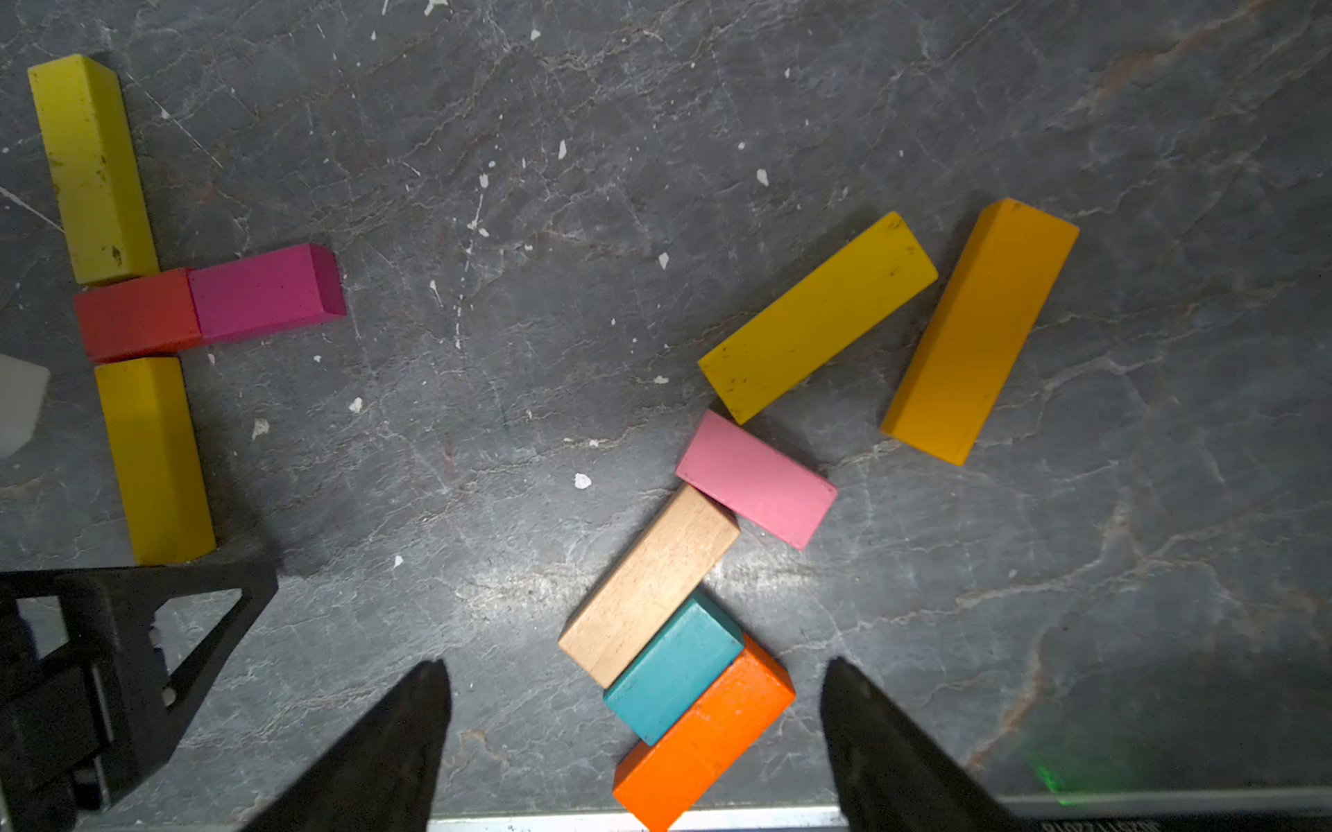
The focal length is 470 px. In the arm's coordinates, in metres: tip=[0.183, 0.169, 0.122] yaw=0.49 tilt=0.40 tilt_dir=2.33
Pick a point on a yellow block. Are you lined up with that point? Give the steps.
Yellow block: pixel (154, 462)
Spot straight below the gripper: (675, 527)
Offset right in the image ≈ -0.242 m
Offset up in the image ≈ 0.020 m
Image right, in the arm's axes = (cos(yaw), sin(yaw)) = (cos(0.49), sin(0.49)) = (0.882, 0.471)
Image up, in the arm's axes = (-sin(yaw), cos(yaw)) = (-0.471, 0.882)
Move = offset right × image right + offset up × image up = -0.242 × (0.882, 0.471) + 0.020 × (-0.471, 0.882) = (-0.223, -0.096) m
Goal = tip + move = (0.183, 0.169) + (-0.223, -0.096) = (-0.040, 0.073) m
Length of the move = √((-0.223)² + (-0.096)²) = 0.243 m
Lined up (within 0.02 m)? 0.243 ≥ 0.02, so no
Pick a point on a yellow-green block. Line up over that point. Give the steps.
Yellow-green block: pixel (91, 168)
Spot straight below the gripper: (675, 527)
Offset right in the image ≈ -0.258 m
Offset up in the image ≈ 0.143 m
Image right, in the arm's axes = (cos(yaw), sin(yaw)) = (cos(0.49), sin(0.49)) = (0.882, 0.471)
Image up, in the arm's axes = (-sin(yaw), cos(yaw)) = (-0.471, 0.882)
Move = offset right × image right + offset up × image up = -0.258 × (0.882, 0.471) + 0.143 × (-0.471, 0.882) = (-0.295, 0.005) m
Goal = tip + move = (0.183, 0.169) + (-0.295, 0.005) = (-0.112, 0.174) m
Length of the move = √((-0.295)² + 0.005²) = 0.295 m
Already lined up (within 0.02 m)? 0.295 ≥ 0.02, so no
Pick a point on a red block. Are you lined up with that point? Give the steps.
Red block: pixel (137, 313)
Spot straight below the gripper: (675, 527)
Offset right in the image ≈ -0.242 m
Offset up in the image ≈ 0.084 m
Image right, in the arm's axes = (cos(yaw), sin(yaw)) = (cos(0.49), sin(0.49)) = (0.882, 0.471)
Image up, in the arm's axes = (-sin(yaw), cos(yaw)) = (-0.471, 0.882)
Move = offset right × image right + offset up × image up = -0.242 × (0.882, 0.471) + 0.084 × (-0.471, 0.882) = (-0.253, -0.040) m
Goal = tip + move = (0.183, 0.169) + (-0.253, -0.040) = (-0.070, 0.129) m
Length of the move = √((-0.253)² + (-0.040)²) = 0.256 m
Lined up (within 0.02 m)? 0.256 ≥ 0.02, so no
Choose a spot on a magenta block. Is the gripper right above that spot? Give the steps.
Magenta block: pixel (265, 289)
Spot straight below the gripper: (675, 527)
Offset right in the image ≈ -0.178 m
Offset up in the image ≈ 0.093 m
Image right, in the arm's axes = (cos(yaw), sin(yaw)) = (cos(0.49), sin(0.49)) = (0.882, 0.471)
Image up, in the arm's axes = (-sin(yaw), cos(yaw)) = (-0.471, 0.882)
Move = offset right × image right + offset up × image up = -0.178 × (0.882, 0.471) + 0.093 × (-0.471, 0.882) = (-0.201, -0.002) m
Goal = tip + move = (0.183, 0.169) + (-0.201, -0.002) = (-0.018, 0.167) m
Length of the move = √((-0.201)² + (-0.002)²) = 0.201 m
Lined up (within 0.02 m)? 0.201 ≥ 0.02, so no
